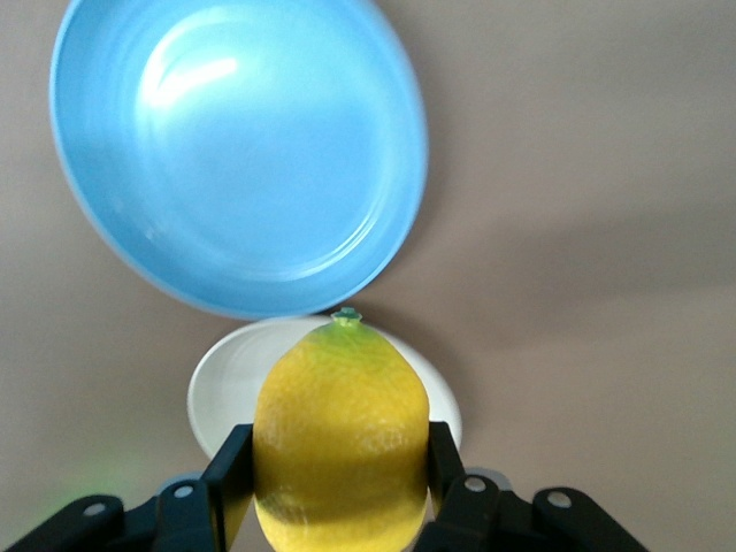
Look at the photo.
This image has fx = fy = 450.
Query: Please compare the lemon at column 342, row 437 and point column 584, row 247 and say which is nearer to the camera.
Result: The lemon at column 342, row 437 sits closer.
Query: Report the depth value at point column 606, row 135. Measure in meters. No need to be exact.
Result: It's 0.23 meters away.
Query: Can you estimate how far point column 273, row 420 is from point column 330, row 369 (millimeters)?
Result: Around 22 millimeters.
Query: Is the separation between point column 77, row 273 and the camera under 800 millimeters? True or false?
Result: True
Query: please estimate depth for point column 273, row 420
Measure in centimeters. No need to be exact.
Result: The camera is 13 centimeters from point column 273, row 420.
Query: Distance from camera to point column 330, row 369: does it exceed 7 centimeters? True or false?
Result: True
